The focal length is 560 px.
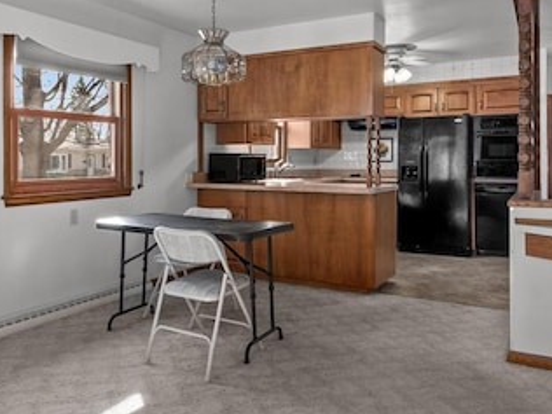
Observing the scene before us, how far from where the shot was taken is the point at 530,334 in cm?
329

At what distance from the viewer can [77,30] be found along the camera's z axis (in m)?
4.03

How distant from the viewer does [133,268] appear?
4892mm

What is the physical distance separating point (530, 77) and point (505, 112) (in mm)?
3773

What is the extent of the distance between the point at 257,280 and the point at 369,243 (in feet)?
3.61

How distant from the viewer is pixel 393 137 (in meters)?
7.75

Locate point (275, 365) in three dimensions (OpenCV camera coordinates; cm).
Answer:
(-1, 87, 326)

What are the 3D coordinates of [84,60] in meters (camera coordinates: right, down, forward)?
(-1.49, -1.15, 4.26)

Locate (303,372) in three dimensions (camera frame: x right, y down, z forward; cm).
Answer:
(14, 88, 317)

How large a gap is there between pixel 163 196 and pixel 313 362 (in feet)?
8.11

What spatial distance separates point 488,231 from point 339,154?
7.66 ft

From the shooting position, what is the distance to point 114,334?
3781 mm

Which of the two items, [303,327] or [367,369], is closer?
[367,369]

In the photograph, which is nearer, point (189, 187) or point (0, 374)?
point (0, 374)

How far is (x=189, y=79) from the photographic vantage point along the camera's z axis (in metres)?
3.85

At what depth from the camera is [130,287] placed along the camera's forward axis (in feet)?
16.0

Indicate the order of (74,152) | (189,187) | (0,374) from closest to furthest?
(0,374) < (74,152) < (189,187)

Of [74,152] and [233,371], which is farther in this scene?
[74,152]

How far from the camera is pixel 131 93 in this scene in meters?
4.74

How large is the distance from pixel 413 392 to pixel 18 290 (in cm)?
266

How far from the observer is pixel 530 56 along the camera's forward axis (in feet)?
10.3

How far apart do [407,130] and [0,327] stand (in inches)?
197

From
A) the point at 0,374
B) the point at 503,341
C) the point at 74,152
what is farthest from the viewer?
the point at 74,152
